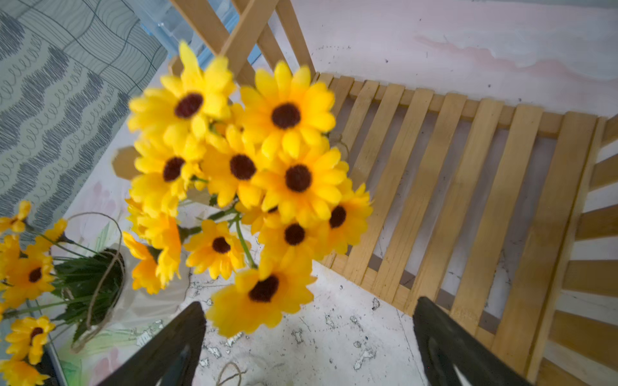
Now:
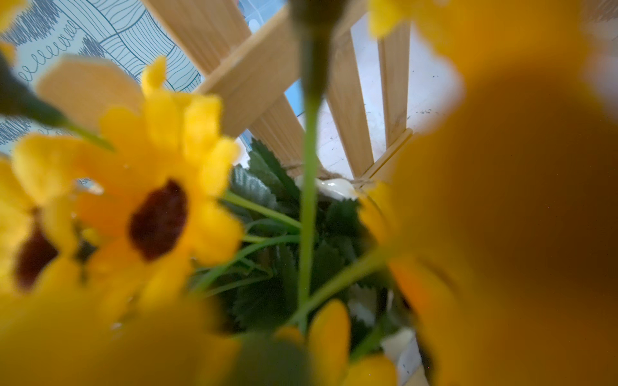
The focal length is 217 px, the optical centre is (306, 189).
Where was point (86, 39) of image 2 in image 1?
[50, 48]
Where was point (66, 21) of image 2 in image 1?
[31, 35]
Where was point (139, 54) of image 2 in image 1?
[98, 55]
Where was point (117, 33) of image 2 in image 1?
[75, 39]
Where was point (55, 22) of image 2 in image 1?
[22, 38]
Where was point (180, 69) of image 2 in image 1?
[134, 63]
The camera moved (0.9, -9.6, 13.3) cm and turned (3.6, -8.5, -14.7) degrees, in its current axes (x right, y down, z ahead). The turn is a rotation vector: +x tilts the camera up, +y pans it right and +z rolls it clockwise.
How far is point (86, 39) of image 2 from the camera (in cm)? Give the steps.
Same point in image 1: (50, 48)
Lens distortion: small, but non-square pixels can throw off triangulation
Estimated depth: about 32.4 cm
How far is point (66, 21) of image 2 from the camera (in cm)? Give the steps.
Same point in image 1: (31, 35)
Lens distortion: small, but non-square pixels can throw off triangulation
Estimated depth: about 30.4 cm
